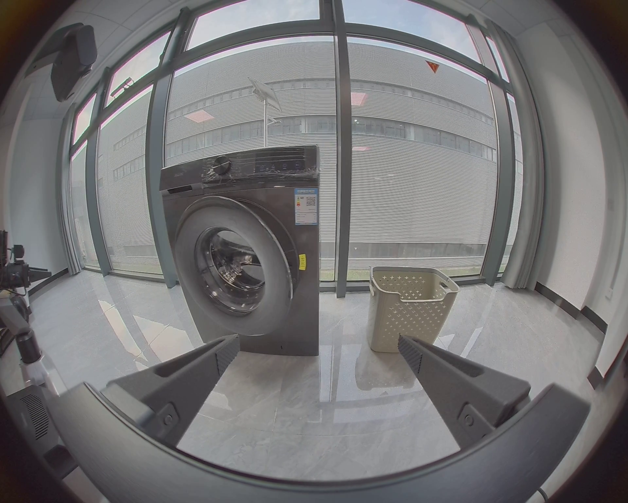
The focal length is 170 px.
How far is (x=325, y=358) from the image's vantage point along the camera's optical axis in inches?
26.96

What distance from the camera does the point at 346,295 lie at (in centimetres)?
117.6

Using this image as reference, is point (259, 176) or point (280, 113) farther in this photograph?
point (280, 113)

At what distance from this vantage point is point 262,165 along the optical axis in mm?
446

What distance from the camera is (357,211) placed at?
1.051m

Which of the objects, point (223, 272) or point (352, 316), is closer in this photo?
point (223, 272)

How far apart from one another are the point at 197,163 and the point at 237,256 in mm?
351

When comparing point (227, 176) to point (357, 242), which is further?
point (357, 242)

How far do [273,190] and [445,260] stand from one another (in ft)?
4.551

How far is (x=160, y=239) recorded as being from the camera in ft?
3.591

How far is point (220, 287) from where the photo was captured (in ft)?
2.000

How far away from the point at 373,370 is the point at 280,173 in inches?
32.07

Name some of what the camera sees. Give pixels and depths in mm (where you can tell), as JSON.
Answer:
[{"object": "machine", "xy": [245, 251], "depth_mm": 588}, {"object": "wall", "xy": [583, 197]}]

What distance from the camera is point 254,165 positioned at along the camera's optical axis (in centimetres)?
44.6

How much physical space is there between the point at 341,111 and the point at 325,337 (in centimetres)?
123.3

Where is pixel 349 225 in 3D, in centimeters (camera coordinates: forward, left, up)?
(99.8, -20.9, 15.6)

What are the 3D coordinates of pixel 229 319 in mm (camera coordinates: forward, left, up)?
(575, 319, -255)

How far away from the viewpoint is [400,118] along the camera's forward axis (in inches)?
33.02
